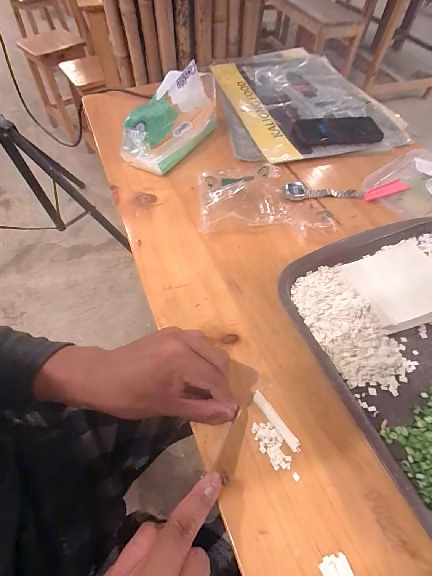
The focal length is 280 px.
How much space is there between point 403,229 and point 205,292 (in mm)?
305

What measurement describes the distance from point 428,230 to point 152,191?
1.416 feet

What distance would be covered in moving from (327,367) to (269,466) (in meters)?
0.109

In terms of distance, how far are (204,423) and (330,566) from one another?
14.2 centimetres

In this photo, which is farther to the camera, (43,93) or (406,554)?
(43,93)

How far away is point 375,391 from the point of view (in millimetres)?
287

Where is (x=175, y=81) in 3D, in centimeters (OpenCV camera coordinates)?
(-6.9, -35.2, 48.1)

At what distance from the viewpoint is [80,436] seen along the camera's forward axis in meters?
0.382

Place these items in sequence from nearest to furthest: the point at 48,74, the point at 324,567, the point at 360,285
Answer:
the point at 324,567
the point at 360,285
the point at 48,74

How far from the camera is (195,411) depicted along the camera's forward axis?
0.874ft

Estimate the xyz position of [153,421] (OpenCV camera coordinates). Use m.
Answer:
(-0.097, 0.209, 0.442)

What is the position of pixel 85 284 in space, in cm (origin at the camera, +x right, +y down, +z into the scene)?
(-59.3, -1.7, 128.6)

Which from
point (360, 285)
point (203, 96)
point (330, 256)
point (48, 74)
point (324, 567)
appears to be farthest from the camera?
point (48, 74)

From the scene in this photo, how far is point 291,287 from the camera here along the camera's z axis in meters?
0.354

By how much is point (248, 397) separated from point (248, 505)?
88 millimetres

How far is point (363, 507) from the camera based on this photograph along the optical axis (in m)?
0.241

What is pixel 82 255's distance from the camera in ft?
4.492

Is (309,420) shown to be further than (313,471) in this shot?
Yes

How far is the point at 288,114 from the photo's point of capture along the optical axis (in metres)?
0.611

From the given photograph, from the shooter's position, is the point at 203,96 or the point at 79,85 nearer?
the point at 203,96

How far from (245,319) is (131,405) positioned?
158 millimetres

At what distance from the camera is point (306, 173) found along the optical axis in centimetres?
51.4

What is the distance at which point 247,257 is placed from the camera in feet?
1.309
